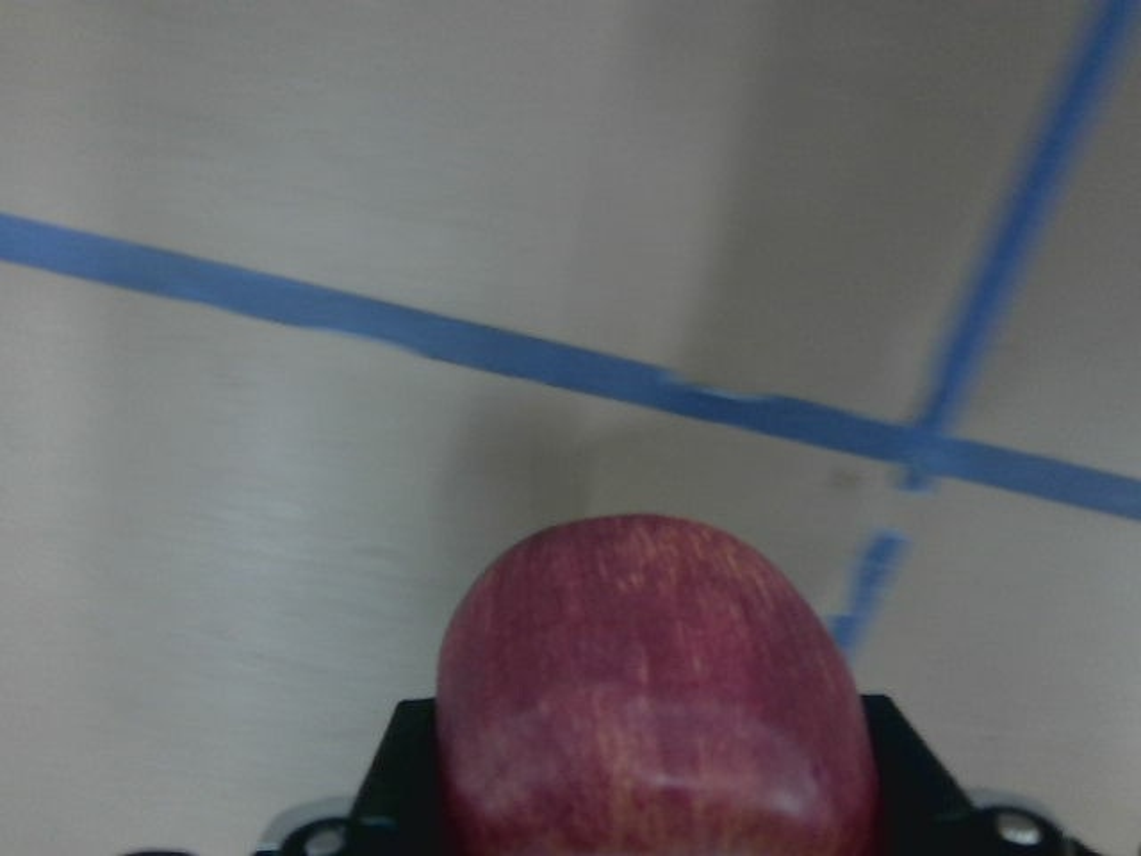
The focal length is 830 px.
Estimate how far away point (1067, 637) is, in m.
0.216
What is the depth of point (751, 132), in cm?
17.2
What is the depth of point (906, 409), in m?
0.194
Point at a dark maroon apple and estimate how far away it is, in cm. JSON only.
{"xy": [648, 696], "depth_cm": 12.9}
